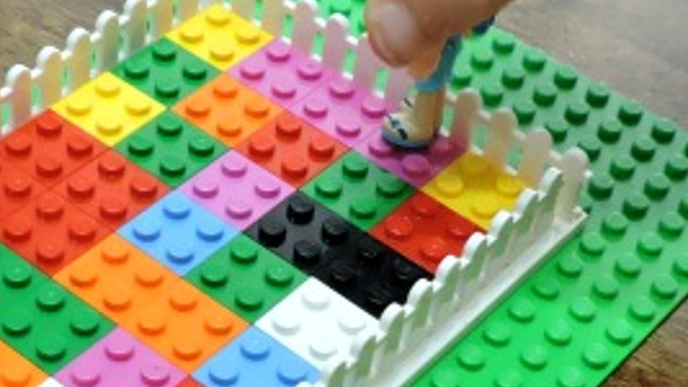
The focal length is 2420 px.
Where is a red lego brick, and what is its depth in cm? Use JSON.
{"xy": [16, 168], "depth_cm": 40.5}
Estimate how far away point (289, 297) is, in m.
0.392
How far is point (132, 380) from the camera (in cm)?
37.8
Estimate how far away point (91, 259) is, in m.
0.395
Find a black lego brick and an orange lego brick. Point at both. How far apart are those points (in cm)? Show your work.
Black lego brick: pixel (338, 254), depth ≈ 39.9 cm
Orange lego brick: pixel (150, 303), depth ≈ 38.9 cm
Offset across the image ≈ 3.2 cm
Depth offset = 39.9 - 38.9 = 1.0 cm
Total distance = sqrt(offset across the image^2 + depth offset^2) = sqrt(3.2^2 + 1.0^2) = 3.4 cm
